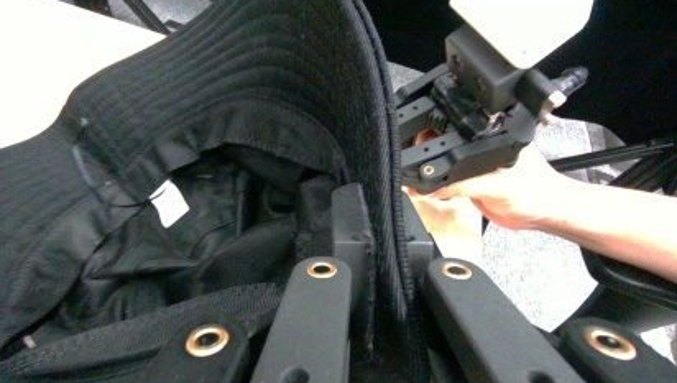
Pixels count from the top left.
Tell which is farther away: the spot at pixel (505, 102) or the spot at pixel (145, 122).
Farther: the spot at pixel (145, 122)
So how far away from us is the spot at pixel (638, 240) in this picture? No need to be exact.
About 26 centimetres from the camera.
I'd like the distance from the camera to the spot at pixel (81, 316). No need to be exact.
Around 22 centimetres.
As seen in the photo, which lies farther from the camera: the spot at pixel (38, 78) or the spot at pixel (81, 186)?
I think the spot at pixel (38, 78).
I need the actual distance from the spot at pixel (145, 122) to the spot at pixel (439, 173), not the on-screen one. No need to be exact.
approx 20 centimetres
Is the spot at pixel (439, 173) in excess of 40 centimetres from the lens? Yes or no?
No.
